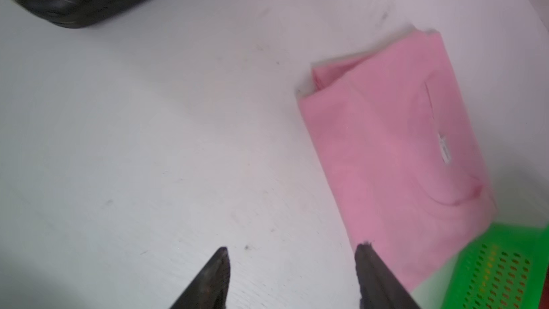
the green basket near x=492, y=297 offset from gripper (L/R) - right by 8.5 inches
forward end effector travel left to the green basket - 3.1 inches
